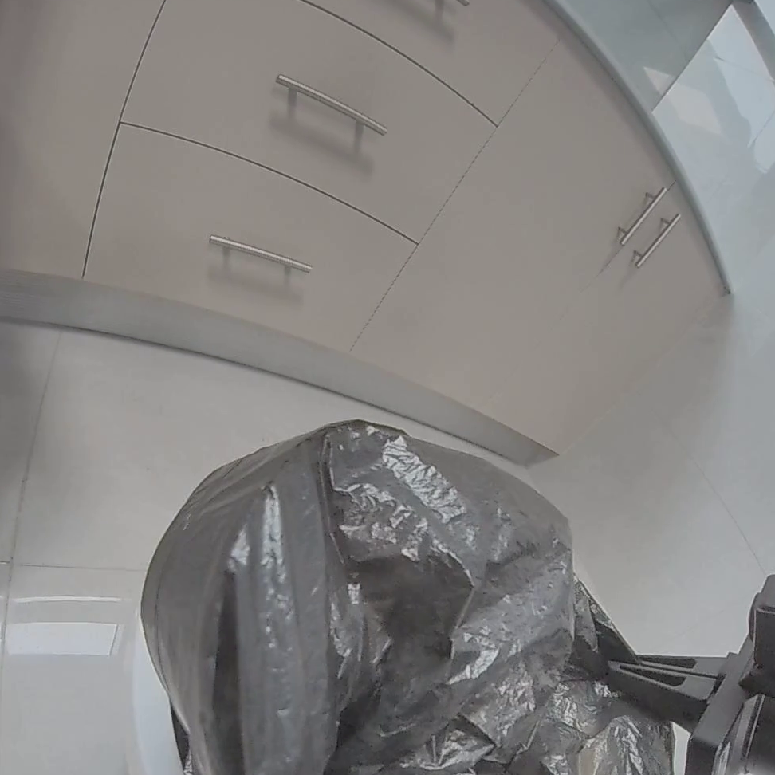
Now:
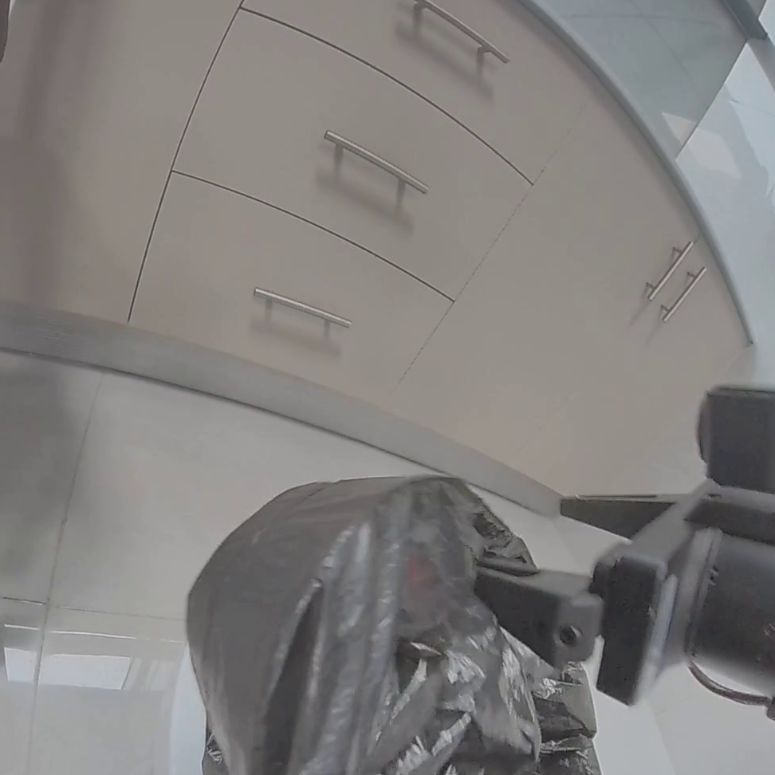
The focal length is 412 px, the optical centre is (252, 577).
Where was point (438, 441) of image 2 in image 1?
[407, 388]
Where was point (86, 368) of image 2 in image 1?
[44, 327]
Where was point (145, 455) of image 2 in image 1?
[106, 411]
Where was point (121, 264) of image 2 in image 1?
[73, 219]
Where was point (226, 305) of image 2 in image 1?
[183, 255]
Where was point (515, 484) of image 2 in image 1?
[488, 431]
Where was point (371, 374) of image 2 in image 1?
[335, 320]
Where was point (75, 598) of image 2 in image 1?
[39, 556]
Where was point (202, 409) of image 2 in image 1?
[164, 362]
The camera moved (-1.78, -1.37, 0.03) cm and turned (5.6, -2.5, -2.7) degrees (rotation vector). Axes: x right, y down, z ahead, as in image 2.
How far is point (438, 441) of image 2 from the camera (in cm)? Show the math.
Match in image 1: (407, 388)
Lens distortion: too large to triangulate
Depth ≈ 83.4 cm
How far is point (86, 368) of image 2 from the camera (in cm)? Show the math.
Match in image 1: (44, 327)
Lens distortion: too large to triangulate
Depth ≈ 62.3 cm
